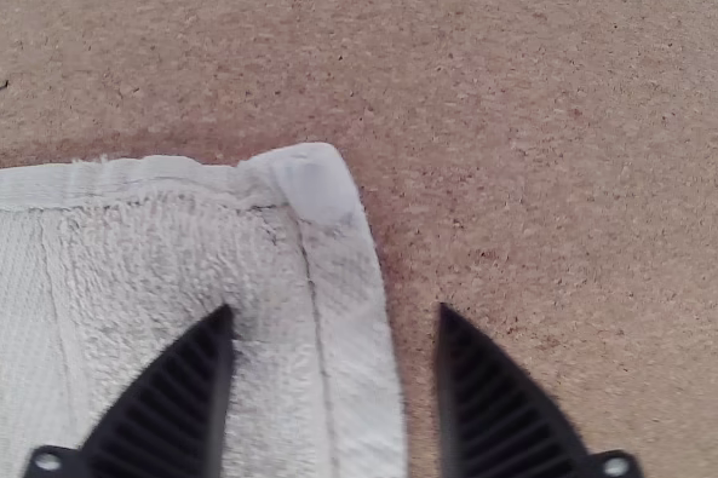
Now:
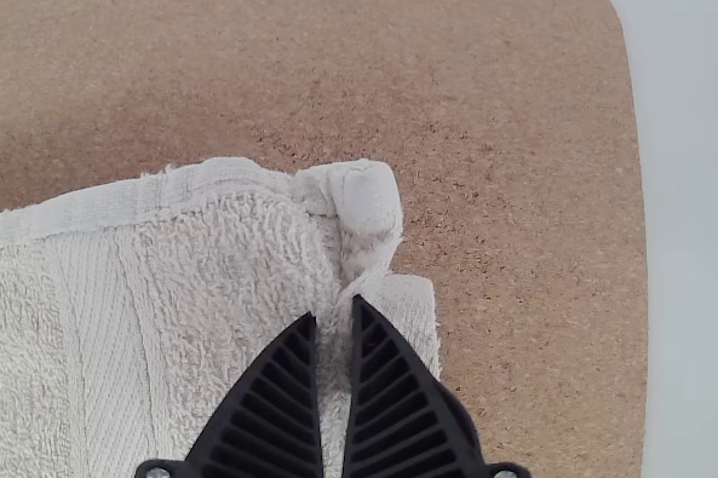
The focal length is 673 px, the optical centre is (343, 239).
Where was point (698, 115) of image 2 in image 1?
out of view
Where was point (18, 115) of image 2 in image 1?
out of view
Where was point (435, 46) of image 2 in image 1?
[451, 149]
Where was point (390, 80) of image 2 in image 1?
[379, 236]
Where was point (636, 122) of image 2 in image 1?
out of view
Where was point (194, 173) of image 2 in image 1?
moved
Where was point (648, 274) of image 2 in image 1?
out of view
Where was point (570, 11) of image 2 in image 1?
[665, 33]
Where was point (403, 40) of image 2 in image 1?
[394, 145]
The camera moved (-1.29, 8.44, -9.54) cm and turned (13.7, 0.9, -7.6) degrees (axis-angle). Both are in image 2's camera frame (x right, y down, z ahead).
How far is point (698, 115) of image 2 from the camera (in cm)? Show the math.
Same point in image 1: out of view, so can't triangulate
Depth by eye ≈ 23.2 cm
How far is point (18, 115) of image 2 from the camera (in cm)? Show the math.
Same point in image 1: out of view, so can't triangulate
Depth by eye ≈ 21.4 cm
